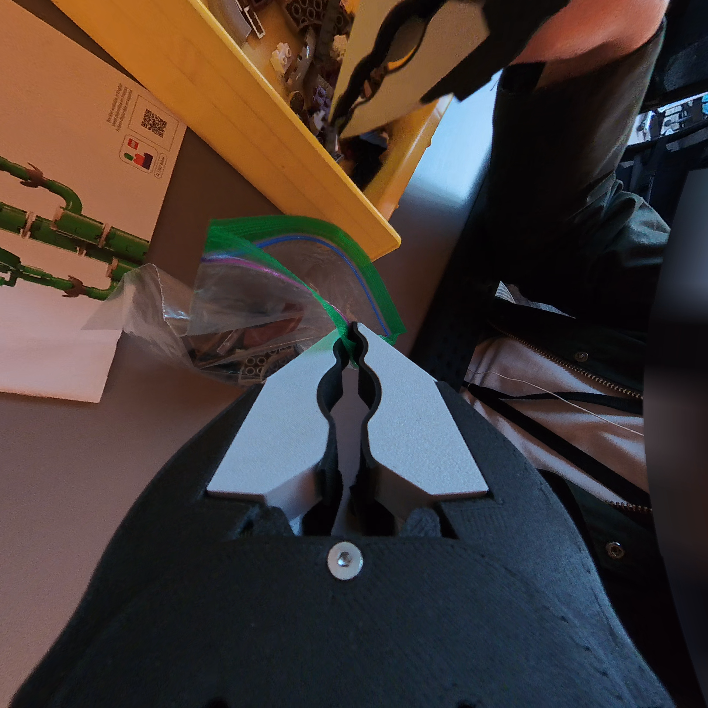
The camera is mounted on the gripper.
**Distance of the point at (122, 505) from the lens?**
20cm

**Judging by depth only, is the point at (687, 160) nearer to the viewer than the zip bag @ (268, 306)? True or false?**
false

**How far from the zip bag @ (268, 306) is the point at (519, 13)?**
18cm

**Compute the norm of the vector from the point at (201, 151) to the point at (300, 358).**
19cm

**Please compare the point at (519, 13) and the point at (62, 539) and say which is nearer to the camera.**
the point at (519, 13)

